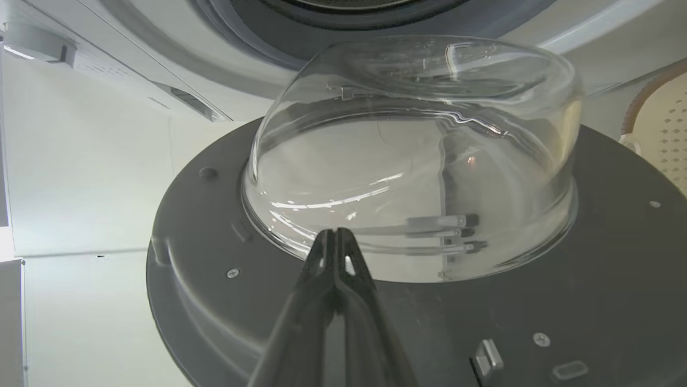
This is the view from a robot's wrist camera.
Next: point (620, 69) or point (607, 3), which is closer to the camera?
Point (607, 3).
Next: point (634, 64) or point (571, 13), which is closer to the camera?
Point (571, 13).
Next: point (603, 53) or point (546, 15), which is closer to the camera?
Point (546, 15).
